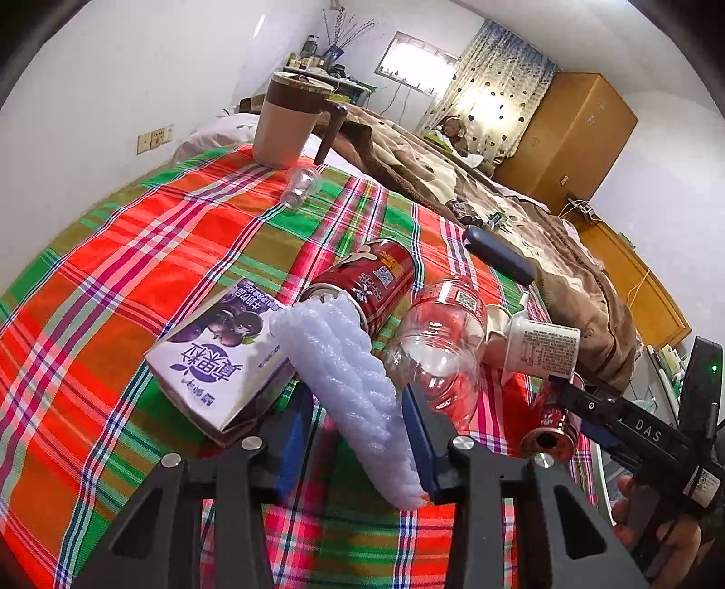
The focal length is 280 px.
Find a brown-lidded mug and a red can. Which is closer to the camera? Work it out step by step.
Brown-lidded mug: at (290, 123), depth ≈ 28.4 cm
Red can: at (367, 281), depth ≈ 15.9 cm
Comparison: 15.9 < 28.4
Closer to the camera: red can
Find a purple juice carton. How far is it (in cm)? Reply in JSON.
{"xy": [222, 358], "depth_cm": 10.8}
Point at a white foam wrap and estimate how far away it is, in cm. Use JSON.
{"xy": [345, 385], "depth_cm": 9.9}
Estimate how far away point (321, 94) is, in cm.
26.5
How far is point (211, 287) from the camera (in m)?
0.169
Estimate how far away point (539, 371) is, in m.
0.182
